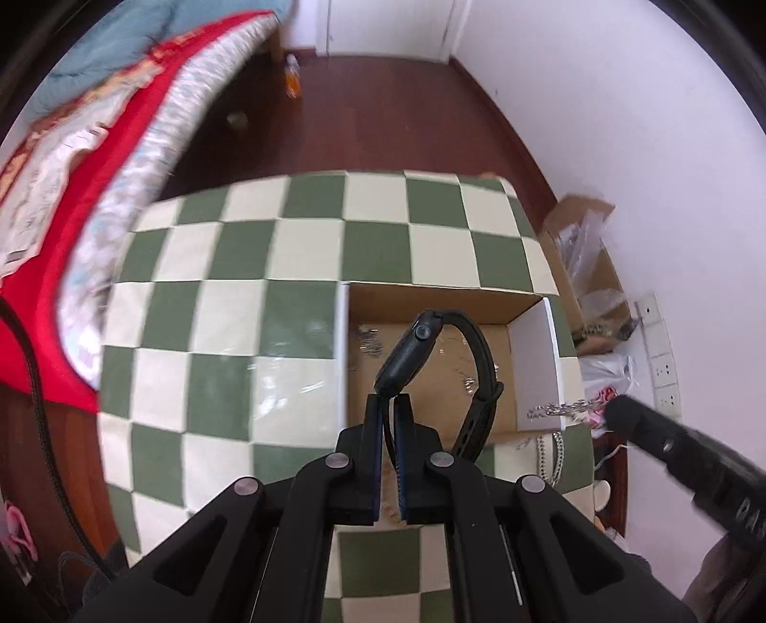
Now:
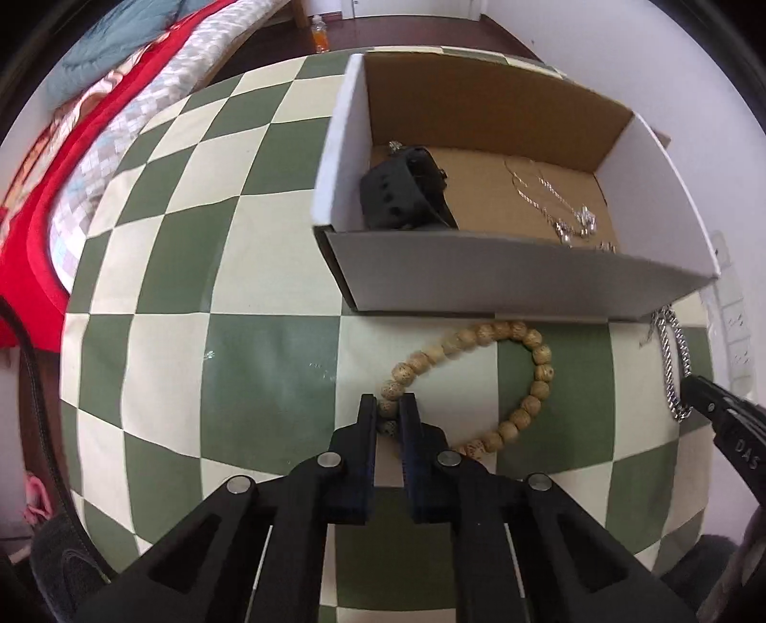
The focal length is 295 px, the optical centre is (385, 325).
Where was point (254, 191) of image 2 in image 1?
[264, 352]
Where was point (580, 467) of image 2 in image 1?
hidden
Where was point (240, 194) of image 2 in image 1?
[253, 353]
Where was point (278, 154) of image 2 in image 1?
[277, 318]
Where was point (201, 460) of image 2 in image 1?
hidden
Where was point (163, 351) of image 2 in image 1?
[216, 463]
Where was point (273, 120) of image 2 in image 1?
[267, 274]
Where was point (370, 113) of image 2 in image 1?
[347, 309]
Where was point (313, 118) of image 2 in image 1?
[300, 279]
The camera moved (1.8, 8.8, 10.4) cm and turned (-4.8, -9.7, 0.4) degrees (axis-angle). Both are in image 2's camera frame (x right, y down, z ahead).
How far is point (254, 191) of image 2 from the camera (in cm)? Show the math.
Match in image 1: (264, 352)
Lens distortion: too large to triangulate
Depth by eye ≈ 15.8 cm
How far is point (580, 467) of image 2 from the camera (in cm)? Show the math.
Match in image 1: hidden, so can't triangulate
Depth by eye ≈ 11.2 cm
